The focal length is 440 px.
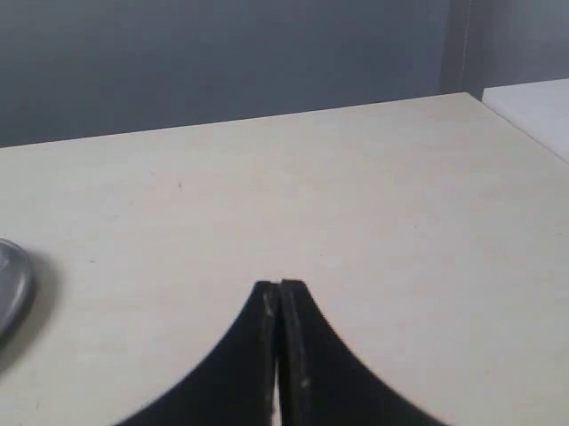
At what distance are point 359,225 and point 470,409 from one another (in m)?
0.194

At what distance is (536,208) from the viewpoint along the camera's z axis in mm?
435

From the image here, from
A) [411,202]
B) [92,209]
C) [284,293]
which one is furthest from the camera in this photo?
[92,209]

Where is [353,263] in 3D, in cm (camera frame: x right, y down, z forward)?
(6.2, 6.1, 39.0)

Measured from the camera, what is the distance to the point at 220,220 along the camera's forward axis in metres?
0.459

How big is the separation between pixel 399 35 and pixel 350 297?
700 mm

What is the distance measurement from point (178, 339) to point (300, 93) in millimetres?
672

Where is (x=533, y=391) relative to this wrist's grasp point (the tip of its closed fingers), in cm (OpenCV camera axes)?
(15.9, 9.3, 16.0)

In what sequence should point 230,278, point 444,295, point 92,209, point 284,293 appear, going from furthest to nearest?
1. point 92,209
2. point 230,278
3. point 444,295
4. point 284,293

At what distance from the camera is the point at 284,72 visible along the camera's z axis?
0.883m

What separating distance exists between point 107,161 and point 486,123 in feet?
1.688

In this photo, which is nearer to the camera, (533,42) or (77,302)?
(77,302)

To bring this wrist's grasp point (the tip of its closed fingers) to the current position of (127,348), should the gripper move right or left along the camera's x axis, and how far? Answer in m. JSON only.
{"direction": "left", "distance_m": 0.116}

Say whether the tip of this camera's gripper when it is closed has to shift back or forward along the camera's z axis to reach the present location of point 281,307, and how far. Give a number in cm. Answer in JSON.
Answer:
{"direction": "back", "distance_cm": 2.2}

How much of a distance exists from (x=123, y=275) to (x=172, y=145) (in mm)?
259

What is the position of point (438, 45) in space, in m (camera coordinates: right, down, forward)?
(0.325, -0.313, 0.924)

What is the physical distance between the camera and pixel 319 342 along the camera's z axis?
0.085 m

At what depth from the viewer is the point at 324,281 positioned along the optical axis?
373mm

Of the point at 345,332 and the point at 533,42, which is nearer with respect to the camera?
the point at 345,332

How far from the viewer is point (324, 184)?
502 millimetres

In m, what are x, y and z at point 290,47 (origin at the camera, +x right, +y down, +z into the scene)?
(0.014, -0.289, 0.861)

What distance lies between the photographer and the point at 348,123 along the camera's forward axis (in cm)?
63.2

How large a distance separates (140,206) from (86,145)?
20.7 cm

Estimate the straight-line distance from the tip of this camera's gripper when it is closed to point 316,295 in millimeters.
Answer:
247

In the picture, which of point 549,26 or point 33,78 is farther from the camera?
point 549,26

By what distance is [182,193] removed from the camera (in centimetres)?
50.8

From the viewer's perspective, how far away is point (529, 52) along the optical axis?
0.941 m
